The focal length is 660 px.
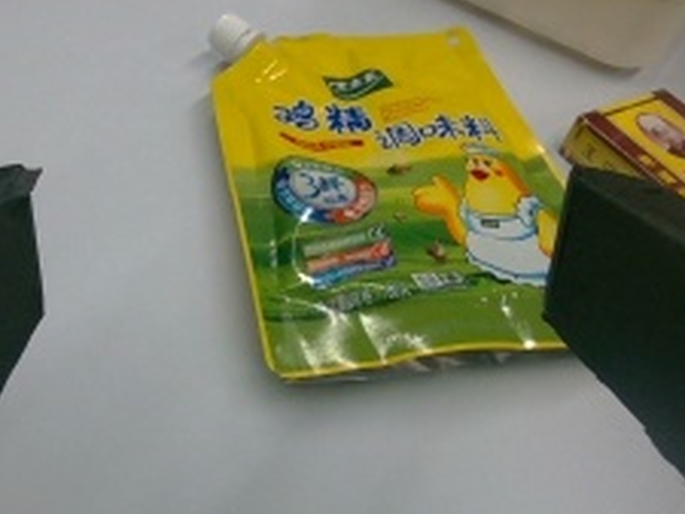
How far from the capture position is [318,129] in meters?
0.29

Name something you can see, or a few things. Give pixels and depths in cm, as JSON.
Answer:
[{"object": "yellow pouch", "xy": [379, 196], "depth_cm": 26.0}]

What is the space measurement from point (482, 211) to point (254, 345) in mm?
106

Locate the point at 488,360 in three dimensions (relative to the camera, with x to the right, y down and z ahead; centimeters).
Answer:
(5.0, 3.6, 24.4)

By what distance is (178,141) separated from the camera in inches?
11.30

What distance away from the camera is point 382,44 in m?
0.35

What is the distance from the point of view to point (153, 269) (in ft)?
0.79

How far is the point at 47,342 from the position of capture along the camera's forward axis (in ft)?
0.69

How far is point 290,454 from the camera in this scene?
0.21m

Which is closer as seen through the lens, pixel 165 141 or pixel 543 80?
pixel 165 141

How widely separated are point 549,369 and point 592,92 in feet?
0.62

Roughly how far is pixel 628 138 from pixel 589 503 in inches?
6.53

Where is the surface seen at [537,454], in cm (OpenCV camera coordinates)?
(6.2, 6.4, 22.6)

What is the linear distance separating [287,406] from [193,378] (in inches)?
1.27

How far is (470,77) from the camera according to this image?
34.4cm

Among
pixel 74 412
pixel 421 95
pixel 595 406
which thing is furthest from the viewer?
pixel 421 95

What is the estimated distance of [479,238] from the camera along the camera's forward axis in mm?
259

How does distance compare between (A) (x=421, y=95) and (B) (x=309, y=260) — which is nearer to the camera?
(B) (x=309, y=260)
